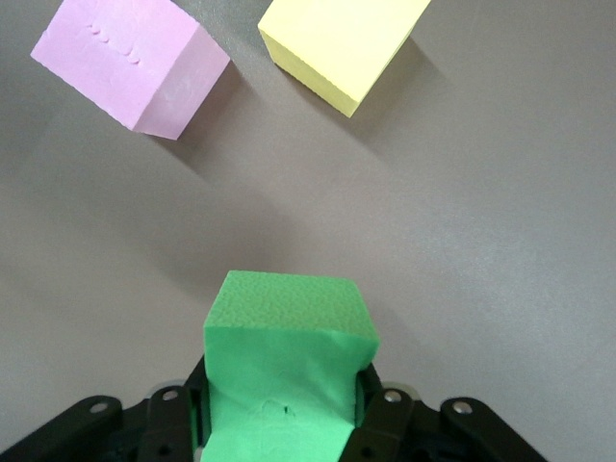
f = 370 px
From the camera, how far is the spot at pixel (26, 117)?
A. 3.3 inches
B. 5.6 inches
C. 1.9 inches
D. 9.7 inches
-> D
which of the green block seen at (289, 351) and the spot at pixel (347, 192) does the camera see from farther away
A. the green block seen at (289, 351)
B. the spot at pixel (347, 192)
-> B
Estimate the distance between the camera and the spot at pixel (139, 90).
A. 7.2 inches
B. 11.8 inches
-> A
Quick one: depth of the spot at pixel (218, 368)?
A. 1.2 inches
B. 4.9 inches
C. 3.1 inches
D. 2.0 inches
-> B
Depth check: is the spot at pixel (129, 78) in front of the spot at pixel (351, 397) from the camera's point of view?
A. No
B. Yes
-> A
